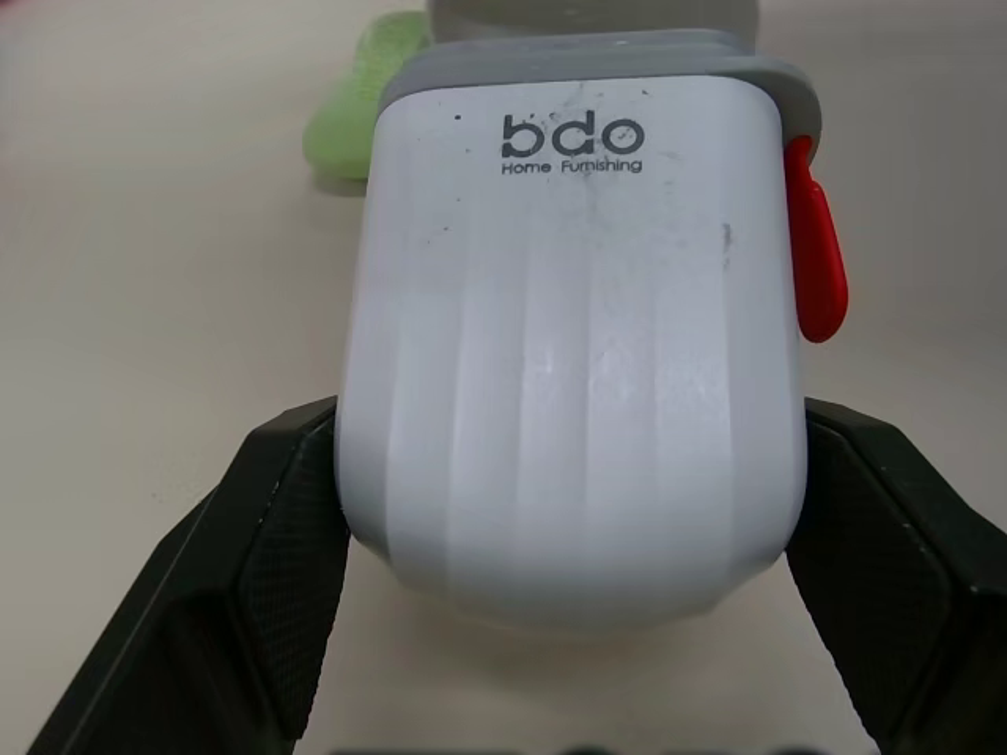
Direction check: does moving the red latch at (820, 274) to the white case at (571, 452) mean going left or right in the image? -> Left.
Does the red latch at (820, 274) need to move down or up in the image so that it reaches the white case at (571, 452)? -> Down.
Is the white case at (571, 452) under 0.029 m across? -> No.
